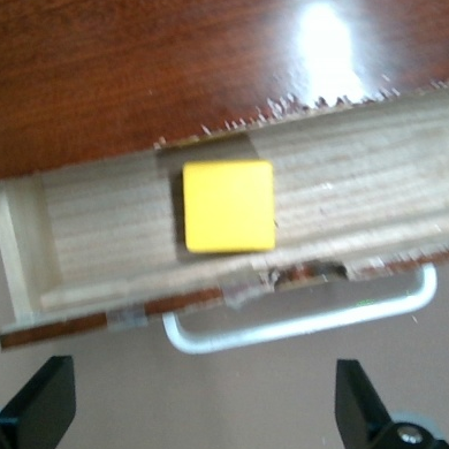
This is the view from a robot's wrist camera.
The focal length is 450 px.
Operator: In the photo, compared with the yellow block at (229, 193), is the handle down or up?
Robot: down
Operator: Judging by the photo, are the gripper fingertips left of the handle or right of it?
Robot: right
